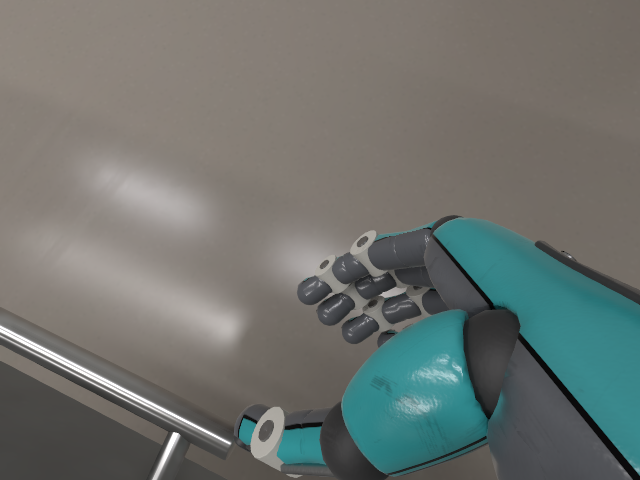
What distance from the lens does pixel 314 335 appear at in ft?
2.12

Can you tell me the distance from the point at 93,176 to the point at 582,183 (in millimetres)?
934

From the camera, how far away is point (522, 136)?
2.301 feet

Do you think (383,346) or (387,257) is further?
(387,257)

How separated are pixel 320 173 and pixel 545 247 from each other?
0.66m

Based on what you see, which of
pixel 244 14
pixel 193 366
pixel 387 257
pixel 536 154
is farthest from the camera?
pixel 244 14

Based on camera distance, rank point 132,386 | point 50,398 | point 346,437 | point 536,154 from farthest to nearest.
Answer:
point 536,154, point 50,398, point 132,386, point 346,437

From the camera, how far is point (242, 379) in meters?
0.64

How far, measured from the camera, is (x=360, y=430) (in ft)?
0.20

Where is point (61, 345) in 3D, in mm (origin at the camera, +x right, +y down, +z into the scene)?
(-102, 42, 146)

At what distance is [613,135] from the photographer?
691 millimetres

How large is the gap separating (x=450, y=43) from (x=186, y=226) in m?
0.64

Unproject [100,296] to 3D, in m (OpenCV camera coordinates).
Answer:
(-0.406, 0.105, 0.683)

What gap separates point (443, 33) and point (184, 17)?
555mm

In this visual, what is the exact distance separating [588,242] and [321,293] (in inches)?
27.96

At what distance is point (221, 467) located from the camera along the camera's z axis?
1.999 ft

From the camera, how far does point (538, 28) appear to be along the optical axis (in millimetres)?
748

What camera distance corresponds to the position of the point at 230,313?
663 millimetres

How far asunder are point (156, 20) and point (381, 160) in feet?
1.93

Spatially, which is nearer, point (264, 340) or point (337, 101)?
point (264, 340)

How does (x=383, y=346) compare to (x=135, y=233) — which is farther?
(x=135, y=233)

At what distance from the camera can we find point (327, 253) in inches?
26.59

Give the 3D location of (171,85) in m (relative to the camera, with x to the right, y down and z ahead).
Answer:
(-0.310, -0.323, 0.771)
